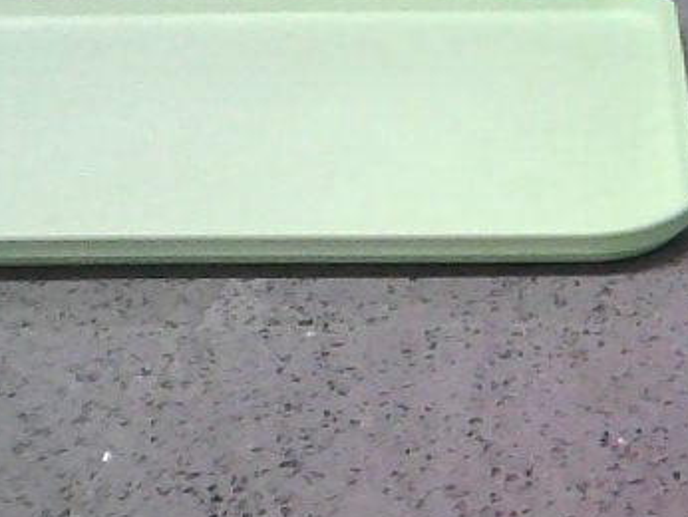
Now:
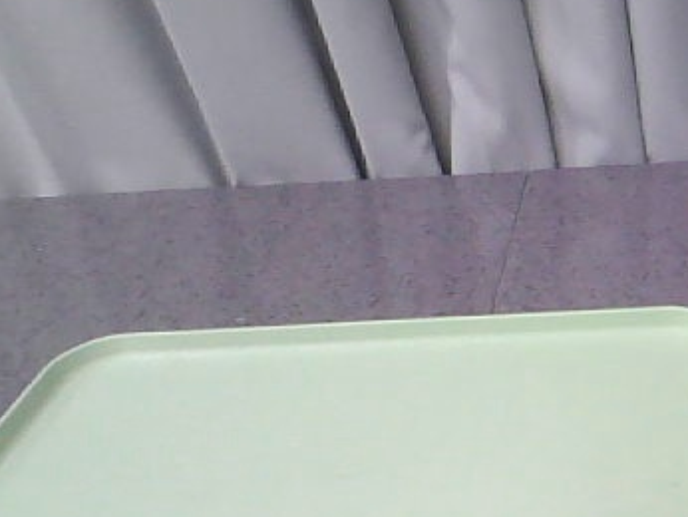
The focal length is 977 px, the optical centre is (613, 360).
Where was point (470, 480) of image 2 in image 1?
[370, 95]
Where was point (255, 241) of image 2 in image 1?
out of view
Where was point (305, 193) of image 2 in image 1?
out of view
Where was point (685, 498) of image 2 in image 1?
[616, 114]
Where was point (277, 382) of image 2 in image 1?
[158, 36]
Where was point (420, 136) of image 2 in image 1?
out of view
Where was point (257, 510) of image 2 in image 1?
[115, 109]
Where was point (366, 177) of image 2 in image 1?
out of view
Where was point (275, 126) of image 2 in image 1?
out of view
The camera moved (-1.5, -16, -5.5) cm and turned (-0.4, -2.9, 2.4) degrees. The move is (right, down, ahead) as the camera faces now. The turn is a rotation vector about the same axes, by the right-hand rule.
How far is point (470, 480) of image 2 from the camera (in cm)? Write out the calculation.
Same point in image 1: (370, 95)
Lens distortion: small
Without the rotation = (370, 95) rotated by (0.4, 2.9, -2.4) degrees = (411, 100)
Parallax in y = 100 − 480 = -380 px
Pixels from centre = 100 − 360 = -260 px
Depth = (focal length × move down − pixels from centre × move ahead) ÷ parallax = (977 × (-16) − (-260) × (-5.5)) ÷ (-380) = (-15632 − 1430) ÷ (-380) = -17062 ÷ (-380) = 44.9 cm
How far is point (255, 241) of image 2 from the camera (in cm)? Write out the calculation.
Same point in image 1: out of view, so can't triangulate
Depth ≈ 69.4 cm
